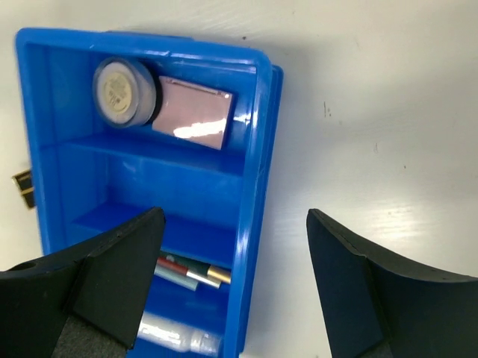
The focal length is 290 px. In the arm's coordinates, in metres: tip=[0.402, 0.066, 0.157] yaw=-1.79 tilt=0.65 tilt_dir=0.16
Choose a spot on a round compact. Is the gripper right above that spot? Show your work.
Round compact: at (123, 83)
Spot straight below the gripper: (261, 181)
Error right in the picture ~ -0.132 m
Error up in the picture ~ 0.068 m
Picture right, in the arm's axes = (cos(yaw), sin(yaw)) = (cos(-1.79), sin(-1.79)) = (-0.217, -0.976)
Picture up, in the arm's axes = (-sin(yaw), cos(yaw)) = (0.976, -0.217)
Move = error right * picture right + error up * picture up = -0.132 * (-0.217, -0.976) + 0.068 * (0.976, -0.217) = (0.095, 0.114) m
New position = tip + move = (0.402, 0.066) + (0.095, 0.114) = (0.497, 0.180) m
Distance to move = sqrt(0.095**2 + 0.114**2) = 0.148 m
Lined up (within 0.02 m)? 0.148 >= 0.02, so no
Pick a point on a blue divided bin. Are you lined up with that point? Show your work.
Blue divided bin: at (100, 174)
Spot straight below the gripper: (261, 181)
Error right in the picture ~ -0.197 m
Error up in the picture ~ -0.027 m, after correcting for the viewing angle (in raw pixels, the point is above the landing spot)
Picture right, in the arm's axes = (cos(yaw), sin(yaw)) = (cos(-1.79), sin(-1.79)) = (-0.217, -0.976)
Picture up, in the arm's axes = (-sin(yaw), cos(yaw)) = (0.976, -0.217)
Move = error right * picture right + error up * picture up = -0.197 * (-0.217, -0.976) + (-0.027) * (0.976, -0.217) = (0.016, 0.198) m
New position = tip + move = (0.402, 0.066) + (0.016, 0.198) = (0.418, 0.264) m
Distance to move = sqrt(0.016**2 + 0.198**2) = 0.199 m
Lined up (within 0.02 m)? 0.199 >= 0.02, so no
